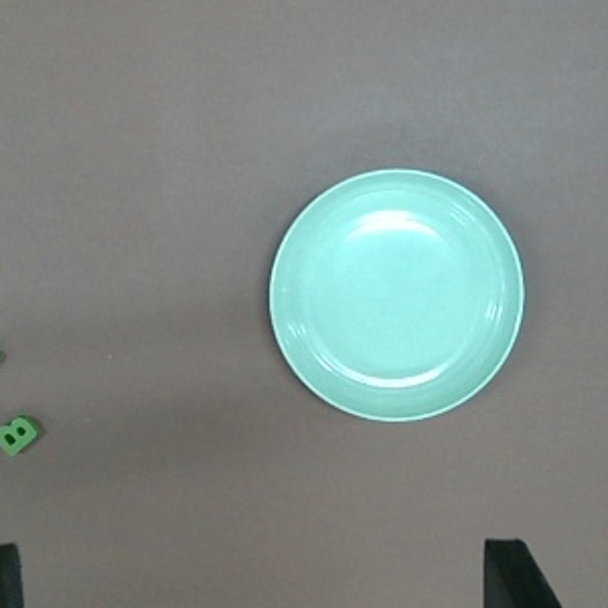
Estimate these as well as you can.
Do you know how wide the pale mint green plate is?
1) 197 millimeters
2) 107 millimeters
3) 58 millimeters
1)
